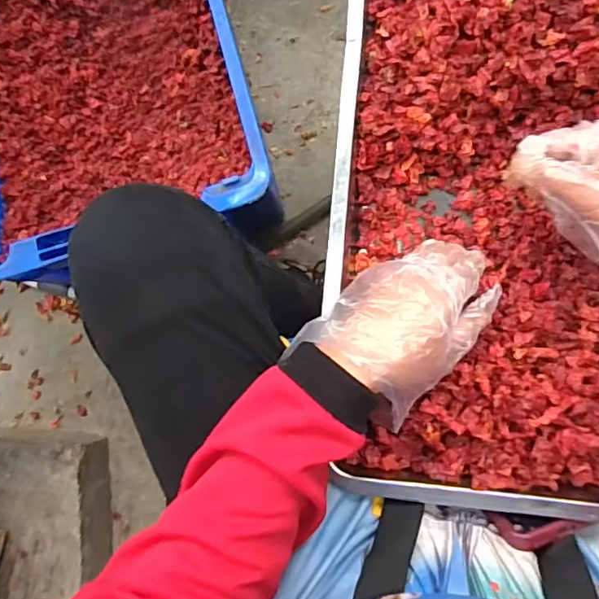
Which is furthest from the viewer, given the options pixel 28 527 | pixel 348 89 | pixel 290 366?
pixel 28 527

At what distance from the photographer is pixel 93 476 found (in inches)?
32.58

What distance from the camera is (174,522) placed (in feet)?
1.15

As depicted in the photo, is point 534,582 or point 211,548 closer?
point 211,548

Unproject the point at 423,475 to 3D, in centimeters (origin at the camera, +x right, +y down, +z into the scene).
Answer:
(9.7, 13.3, 42.9)

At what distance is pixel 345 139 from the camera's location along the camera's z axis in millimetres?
439

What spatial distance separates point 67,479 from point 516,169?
0.71 m

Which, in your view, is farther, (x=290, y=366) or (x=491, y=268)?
(x=491, y=268)

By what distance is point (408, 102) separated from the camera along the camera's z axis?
439 millimetres

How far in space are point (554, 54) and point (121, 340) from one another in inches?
16.00

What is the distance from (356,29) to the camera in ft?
1.48

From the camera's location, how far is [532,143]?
1.220ft

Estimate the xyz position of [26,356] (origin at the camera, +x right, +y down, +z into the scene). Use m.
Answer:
(-0.445, 0.086, 0.905)

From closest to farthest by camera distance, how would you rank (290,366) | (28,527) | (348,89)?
(290,366), (348,89), (28,527)

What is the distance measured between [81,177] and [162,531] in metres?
0.65

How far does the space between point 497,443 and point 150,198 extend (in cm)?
32.1

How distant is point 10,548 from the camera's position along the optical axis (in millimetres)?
783

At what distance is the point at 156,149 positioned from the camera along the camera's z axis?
2.896 ft

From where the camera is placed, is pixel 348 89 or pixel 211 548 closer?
pixel 211 548

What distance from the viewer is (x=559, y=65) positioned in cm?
40.0

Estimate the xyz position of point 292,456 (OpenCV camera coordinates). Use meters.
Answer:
(-0.004, 0.092, 0.337)

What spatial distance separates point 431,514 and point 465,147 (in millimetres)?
301

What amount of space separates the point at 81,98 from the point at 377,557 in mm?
816
